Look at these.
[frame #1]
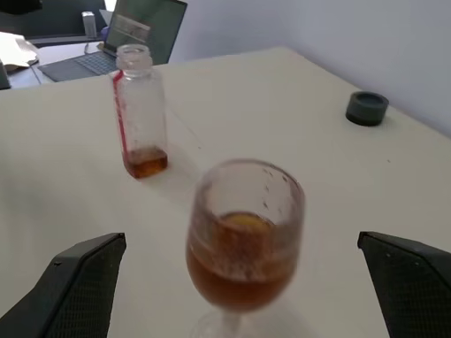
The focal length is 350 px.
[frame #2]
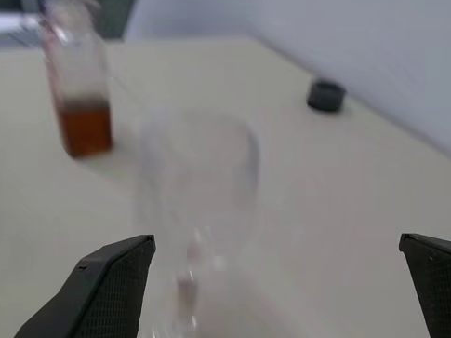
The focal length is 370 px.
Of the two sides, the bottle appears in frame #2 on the left.
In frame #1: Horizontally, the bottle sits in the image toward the left.
